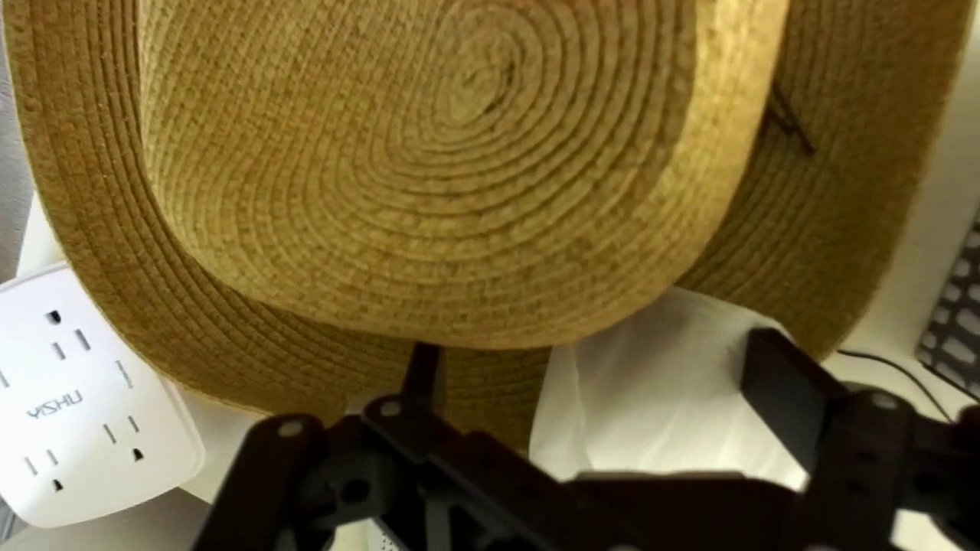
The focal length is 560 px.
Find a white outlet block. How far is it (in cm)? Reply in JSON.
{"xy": [84, 428], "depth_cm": 22.5}
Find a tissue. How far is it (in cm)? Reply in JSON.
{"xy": [659, 390], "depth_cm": 15.0}
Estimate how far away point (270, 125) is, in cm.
14.6
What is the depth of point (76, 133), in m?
0.200
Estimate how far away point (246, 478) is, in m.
0.094
